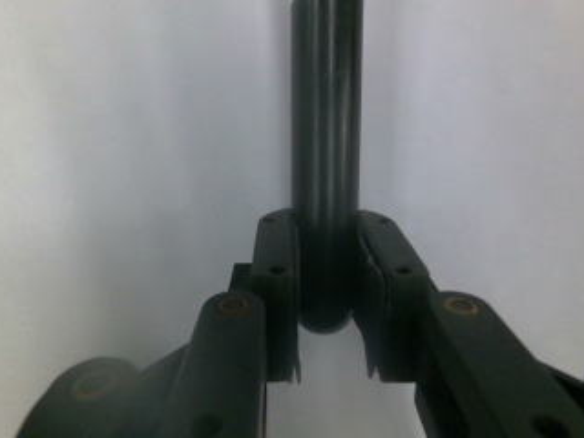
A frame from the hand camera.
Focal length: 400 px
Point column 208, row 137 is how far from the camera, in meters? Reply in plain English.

Point column 208, row 137 appears at a camera distance of 0.114 m.

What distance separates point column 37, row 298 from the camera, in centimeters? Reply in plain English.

Point column 37, row 298 sits 11.8 cm from the camera.

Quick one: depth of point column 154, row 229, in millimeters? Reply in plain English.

The distance from the camera to point column 154, row 229 is 116 mm.

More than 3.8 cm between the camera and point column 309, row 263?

Yes.

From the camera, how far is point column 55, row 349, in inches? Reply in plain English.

The z-distance from the camera to point column 55, row 349 is 4.7 in.

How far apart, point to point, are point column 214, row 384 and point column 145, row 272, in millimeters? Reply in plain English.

Point column 214, row 384 and point column 145, row 272 sit about 73 mm from each other.

